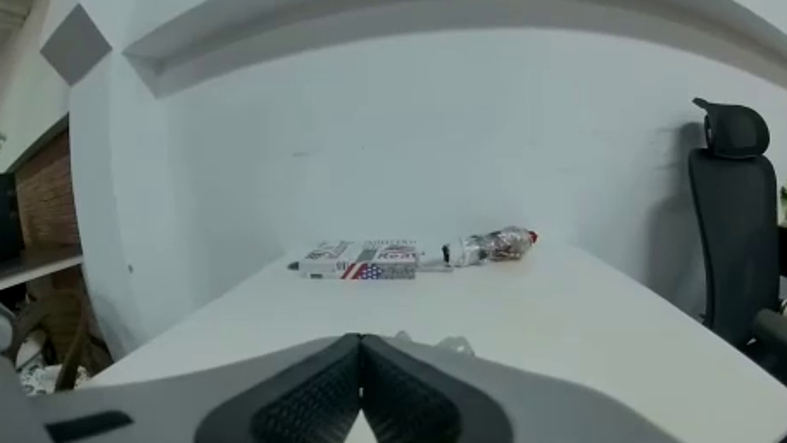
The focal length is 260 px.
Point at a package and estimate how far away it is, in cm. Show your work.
Location: (340, 259)
Opposite edges: (297, 260), (418, 260)
Span in the image = 418 - 297 = 121 px
Actual span ~ 27.0 cm
Distance = focal length * actual span / span in the image = 260 * 27.0 / 121 = 58.0 cm
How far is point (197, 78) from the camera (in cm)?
74.8
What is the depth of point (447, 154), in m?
0.620
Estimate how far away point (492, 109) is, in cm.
57.9
